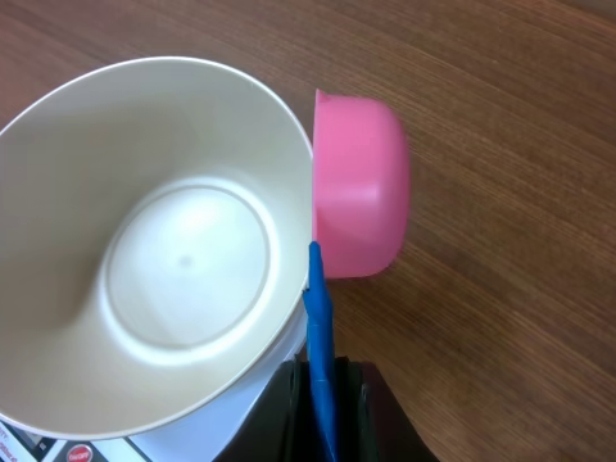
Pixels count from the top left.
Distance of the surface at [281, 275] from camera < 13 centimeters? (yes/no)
no
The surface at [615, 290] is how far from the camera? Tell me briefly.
Depth: 22.9 centimeters.
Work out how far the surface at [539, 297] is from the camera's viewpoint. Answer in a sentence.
It's 23.5 centimeters away.
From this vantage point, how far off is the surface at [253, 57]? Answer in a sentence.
It's roughly 33.3 centimeters from the lens.
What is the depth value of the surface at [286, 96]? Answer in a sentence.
It's about 31.4 centimeters away.
